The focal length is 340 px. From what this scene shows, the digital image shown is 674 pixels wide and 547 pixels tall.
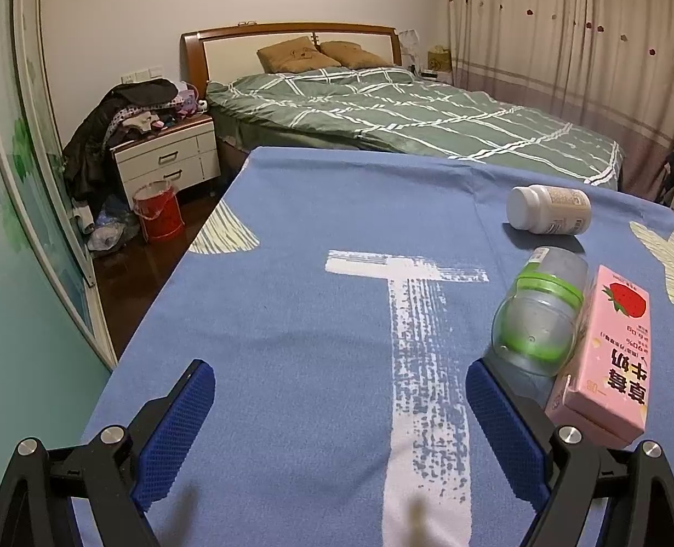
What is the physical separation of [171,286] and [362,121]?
1.126 m

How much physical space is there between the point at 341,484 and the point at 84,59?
2.241 meters

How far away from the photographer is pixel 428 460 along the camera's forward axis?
0.133 metres

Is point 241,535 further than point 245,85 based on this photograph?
No

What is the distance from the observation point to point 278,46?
1.856 meters

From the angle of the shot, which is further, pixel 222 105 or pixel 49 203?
pixel 222 105

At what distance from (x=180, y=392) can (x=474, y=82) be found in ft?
11.429

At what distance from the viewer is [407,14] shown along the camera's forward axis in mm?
2438

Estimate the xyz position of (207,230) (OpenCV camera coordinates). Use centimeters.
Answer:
(-10.8, -3.6, 26.7)

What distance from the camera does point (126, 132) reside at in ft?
4.423

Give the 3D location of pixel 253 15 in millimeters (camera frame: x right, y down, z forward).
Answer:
(-557, -1748, 1732)

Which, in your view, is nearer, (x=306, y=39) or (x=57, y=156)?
(x=57, y=156)

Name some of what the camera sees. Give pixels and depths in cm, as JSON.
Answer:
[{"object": "pink strawberry milk carton", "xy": [608, 353], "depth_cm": 12.7}, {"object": "white pill bottle", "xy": [550, 209], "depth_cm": 25.5}, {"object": "nightstand", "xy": [170, 159], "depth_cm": 156.1}, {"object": "bed", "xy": [394, 112], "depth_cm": 134.4}]

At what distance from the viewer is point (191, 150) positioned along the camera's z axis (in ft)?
5.347

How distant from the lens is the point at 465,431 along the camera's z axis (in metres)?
0.143

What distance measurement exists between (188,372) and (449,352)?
141 millimetres

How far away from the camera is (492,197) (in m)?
0.324

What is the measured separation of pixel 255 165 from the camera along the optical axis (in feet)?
1.121
